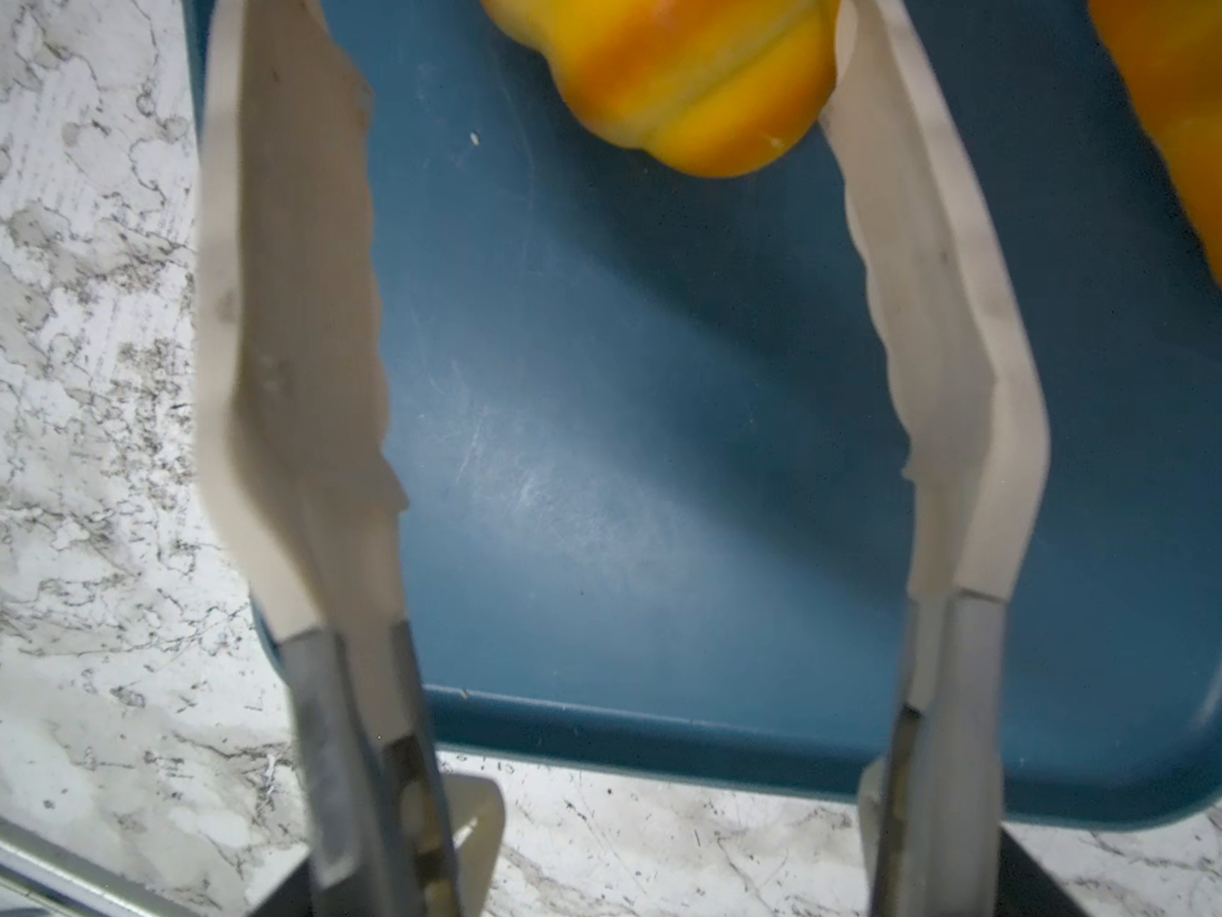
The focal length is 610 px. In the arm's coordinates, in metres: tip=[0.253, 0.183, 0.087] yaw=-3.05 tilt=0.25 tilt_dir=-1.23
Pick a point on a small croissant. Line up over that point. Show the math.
Small croissant: at (658, 35)
Spot straight below the gripper: (684, 580)
Error right in the picture ~ -0.002 m
Error up in the picture ~ 0.108 m
Picture right, in the arm's axes = (cos(yaw), sin(yaw)) = (cos(-3.05), sin(-3.05)) = (-0.996, -0.091)
Picture up, in the arm's axes = (-sin(yaw), cos(yaw)) = (0.091, -0.996)
Move = error right * picture right + error up * picture up = -0.002 * (-0.996, -0.091) + 0.108 * (0.091, -0.996) = (0.012, -0.107) m
Goal = tip + move = (0.253, 0.183) + (0.012, -0.107) = (0.265, 0.076) m
Distance to move = sqrt(0.012**2 + (-0.107)**2) = 0.108 m
Lined up before moving (within 0.02 m)? 0.108 >= 0.02, so no
